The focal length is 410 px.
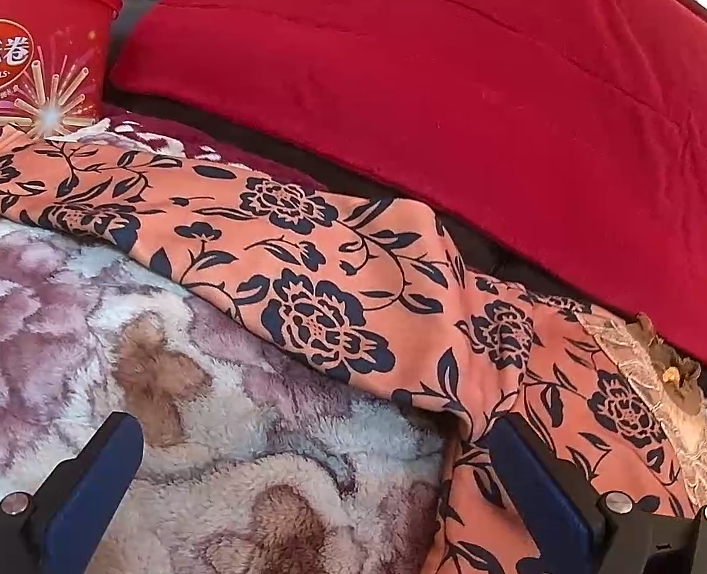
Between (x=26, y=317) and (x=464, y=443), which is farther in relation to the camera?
(x=464, y=443)

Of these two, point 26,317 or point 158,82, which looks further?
point 158,82

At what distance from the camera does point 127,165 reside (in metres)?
0.268

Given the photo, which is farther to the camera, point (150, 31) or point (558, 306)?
point (150, 31)

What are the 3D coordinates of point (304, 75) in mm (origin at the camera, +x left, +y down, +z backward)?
(49, -232, -406)

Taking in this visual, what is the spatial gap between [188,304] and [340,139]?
284 mm

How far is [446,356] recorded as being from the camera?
20.6 cm

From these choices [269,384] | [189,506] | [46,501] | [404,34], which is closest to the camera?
[46,501]

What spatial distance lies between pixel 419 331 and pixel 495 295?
11.6cm

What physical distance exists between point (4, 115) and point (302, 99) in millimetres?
304

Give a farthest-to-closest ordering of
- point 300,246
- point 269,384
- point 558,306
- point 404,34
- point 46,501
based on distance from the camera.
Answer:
point 404,34, point 558,306, point 300,246, point 269,384, point 46,501

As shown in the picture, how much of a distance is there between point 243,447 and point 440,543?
9.6cm

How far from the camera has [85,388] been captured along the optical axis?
0.445 feet

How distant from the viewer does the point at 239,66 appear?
0.407 metres

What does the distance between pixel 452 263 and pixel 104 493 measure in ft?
0.816

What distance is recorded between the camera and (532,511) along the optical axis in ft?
0.270

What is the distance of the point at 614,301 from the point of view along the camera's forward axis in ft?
1.319

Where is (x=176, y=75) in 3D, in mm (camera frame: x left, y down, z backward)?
(204, -254, -409)

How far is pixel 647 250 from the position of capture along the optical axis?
0.391m

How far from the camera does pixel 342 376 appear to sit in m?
0.191

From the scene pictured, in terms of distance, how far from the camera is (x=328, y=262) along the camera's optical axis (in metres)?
0.253

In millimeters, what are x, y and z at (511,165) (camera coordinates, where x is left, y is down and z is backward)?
(-170, -129, -403)

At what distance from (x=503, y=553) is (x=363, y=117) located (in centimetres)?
40.0
